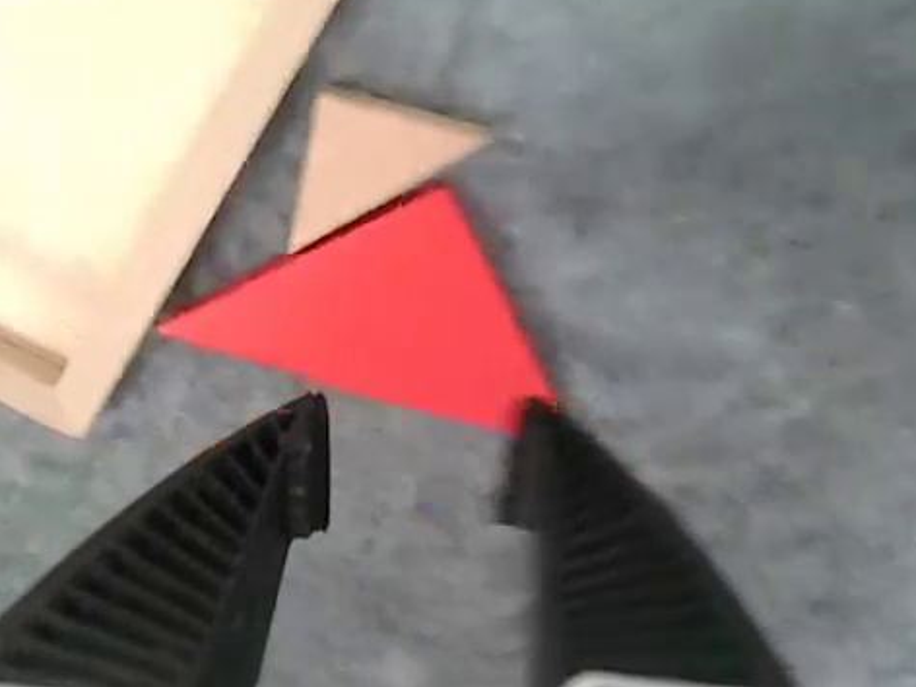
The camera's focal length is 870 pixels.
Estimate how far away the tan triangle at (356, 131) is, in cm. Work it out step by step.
Actual size ~ 2.5 cm
Edge pixels: (334, 87), (392, 199)
Size in the image = sqrt((392 - 334)**2 + (199 - 87)**2) = 126 px
Depth = focal length * actual size / size in the image = 870 * 2.5 / 126 = 17.3 cm
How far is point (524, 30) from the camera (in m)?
0.172
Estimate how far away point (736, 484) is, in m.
0.213
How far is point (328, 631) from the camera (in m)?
0.228
